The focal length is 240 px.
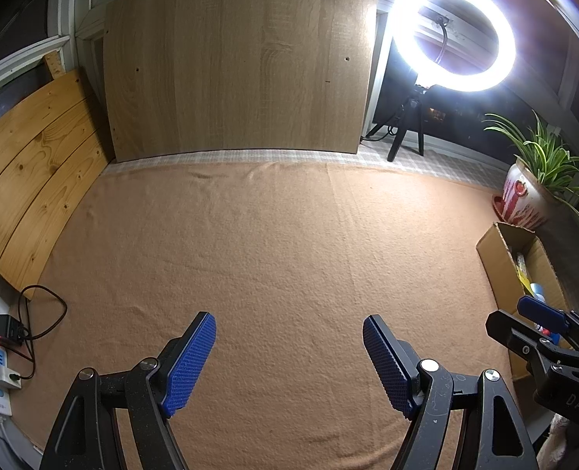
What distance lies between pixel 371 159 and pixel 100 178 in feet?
1.982

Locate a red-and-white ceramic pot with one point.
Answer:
(525, 199)

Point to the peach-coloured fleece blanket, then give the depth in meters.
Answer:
(273, 249), 0.302 meters

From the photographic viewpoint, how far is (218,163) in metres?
0.421

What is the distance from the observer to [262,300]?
0.254 meters

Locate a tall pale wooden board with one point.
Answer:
[233, 71]

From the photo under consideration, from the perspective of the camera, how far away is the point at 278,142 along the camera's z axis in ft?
1.519

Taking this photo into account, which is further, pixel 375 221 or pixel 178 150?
pixel 178 150

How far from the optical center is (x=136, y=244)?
291 millimetres

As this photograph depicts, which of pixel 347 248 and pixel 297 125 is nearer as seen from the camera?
pixel 347 248

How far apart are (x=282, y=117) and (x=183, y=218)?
0.887 feet

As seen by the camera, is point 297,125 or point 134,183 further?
point 297,125

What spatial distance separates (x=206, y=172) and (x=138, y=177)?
0.150 m

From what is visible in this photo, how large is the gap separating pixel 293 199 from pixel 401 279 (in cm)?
19.6

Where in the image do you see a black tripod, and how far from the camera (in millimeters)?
(401, 129), 452 millimeters

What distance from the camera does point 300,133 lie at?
45.4cm

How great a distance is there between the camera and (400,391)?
6.2 centimetres

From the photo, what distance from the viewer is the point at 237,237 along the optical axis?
1.020ft

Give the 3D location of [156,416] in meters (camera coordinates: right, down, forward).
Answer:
(-0.036, 0.048, 0.043)

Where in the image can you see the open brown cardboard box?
(500,254)

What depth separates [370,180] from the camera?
421 millimetres

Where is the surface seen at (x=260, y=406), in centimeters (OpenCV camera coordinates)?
(-2.7, 15.8, 17.9)
